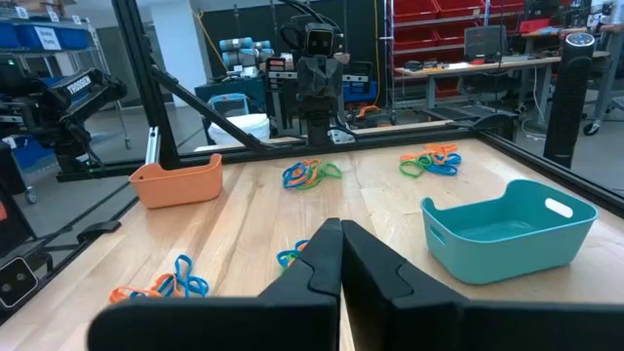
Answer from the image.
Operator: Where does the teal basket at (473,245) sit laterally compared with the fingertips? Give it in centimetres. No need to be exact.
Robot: 13 right
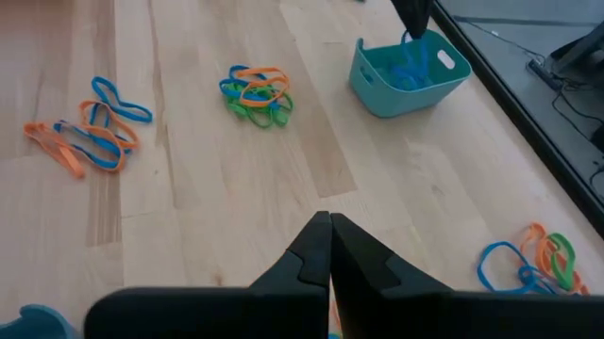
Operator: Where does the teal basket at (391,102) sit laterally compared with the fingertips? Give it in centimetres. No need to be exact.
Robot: 10 right
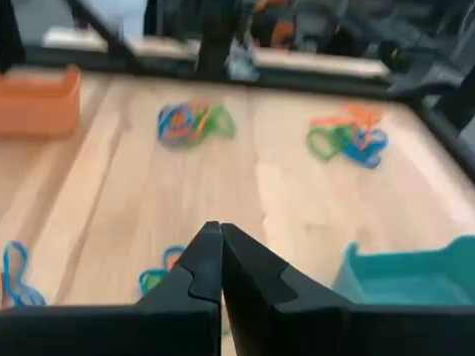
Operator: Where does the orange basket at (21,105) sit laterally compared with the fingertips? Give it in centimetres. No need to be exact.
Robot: 22 left
